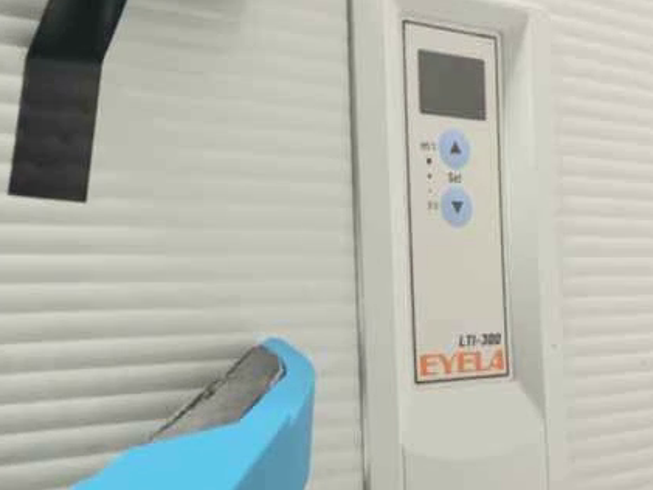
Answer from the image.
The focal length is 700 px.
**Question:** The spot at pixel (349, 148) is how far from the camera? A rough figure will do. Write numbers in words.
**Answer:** one hundred thirty-seven millimetres

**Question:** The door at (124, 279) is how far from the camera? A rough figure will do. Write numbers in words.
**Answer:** one hundred thirteen millimetres

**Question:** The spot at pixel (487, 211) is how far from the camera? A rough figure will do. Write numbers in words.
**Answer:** one hundred fifty-three millimetres

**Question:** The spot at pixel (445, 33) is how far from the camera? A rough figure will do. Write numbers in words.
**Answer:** one hundred fifty-one millimetres

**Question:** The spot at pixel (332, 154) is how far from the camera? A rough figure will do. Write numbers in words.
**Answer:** one hundred thirty-five millimetres

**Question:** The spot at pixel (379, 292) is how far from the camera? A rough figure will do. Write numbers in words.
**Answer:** one hundred thirty-seven millimetres

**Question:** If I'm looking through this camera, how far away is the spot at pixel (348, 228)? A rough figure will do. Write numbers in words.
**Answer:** one hundred thirty-five millimetres

